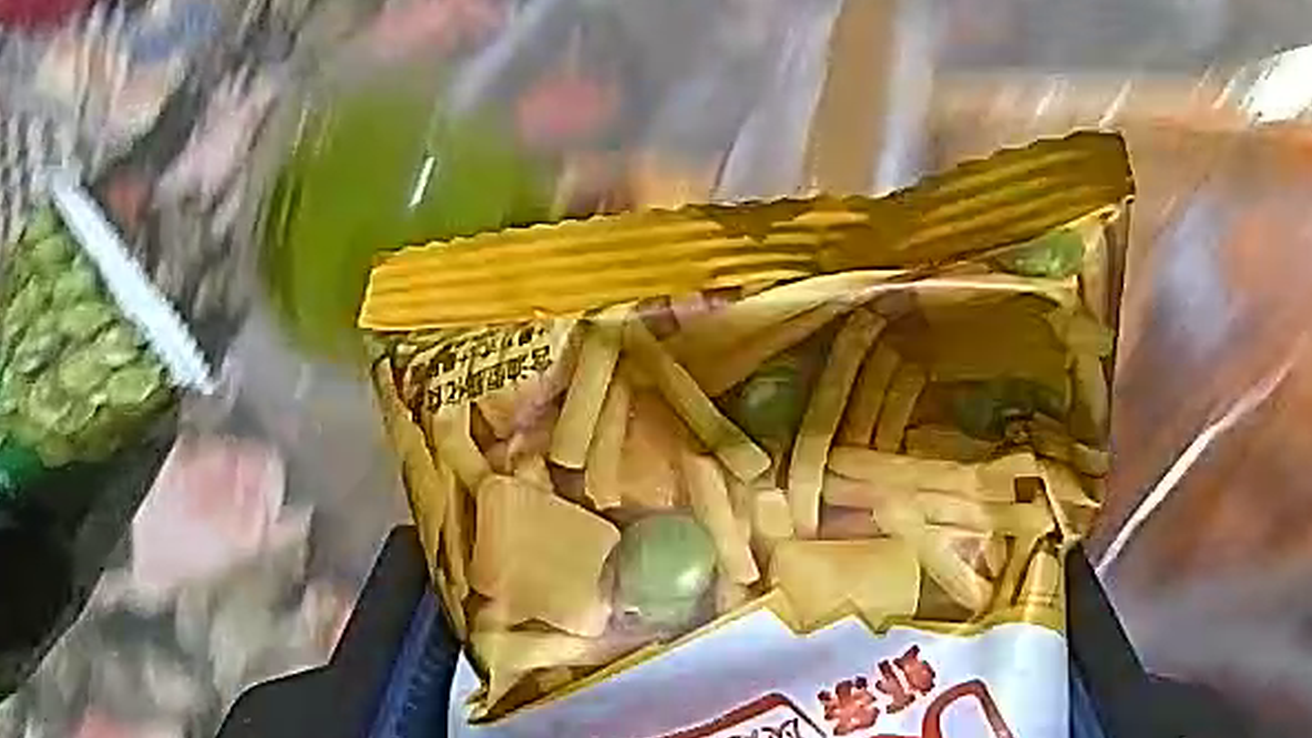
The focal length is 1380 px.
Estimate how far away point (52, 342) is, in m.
0.155
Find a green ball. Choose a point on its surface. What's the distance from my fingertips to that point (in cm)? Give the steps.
Where the fingertips would meet: at (735, 619), depth ≈ 12.9 cm
Green ball: at (377, 211), depth ≈ 21.4 cm
Ahead = object depth - fingertip depth = 21.4 - 12.9 = 8.5 cm
Right of the fingertips ≈ -5.6 cm
Down from the fingertips ≈ -4.1 cm
Distance = √(ahead² + right² + down²) = √(8.5² + (-5.6)² + (-4.1)²) = 11.0 cm
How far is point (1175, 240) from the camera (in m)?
0.179
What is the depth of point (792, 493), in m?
0.097
